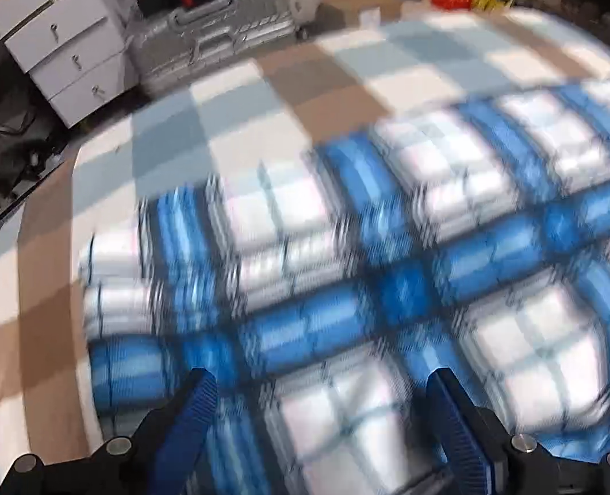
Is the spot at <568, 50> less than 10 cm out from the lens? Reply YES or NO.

NO.

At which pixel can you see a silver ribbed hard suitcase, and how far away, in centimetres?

<213, 36>, 83.6 cm

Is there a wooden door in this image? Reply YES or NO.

NO.

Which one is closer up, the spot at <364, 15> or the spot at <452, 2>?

The spot at <364, 15> sits closer.

